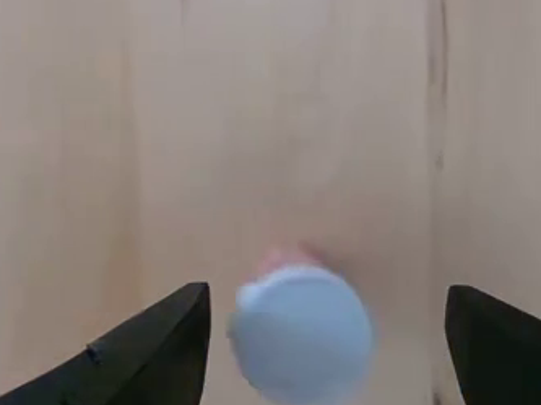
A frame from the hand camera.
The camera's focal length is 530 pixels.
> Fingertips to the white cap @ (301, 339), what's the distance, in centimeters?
1.4 centimeters
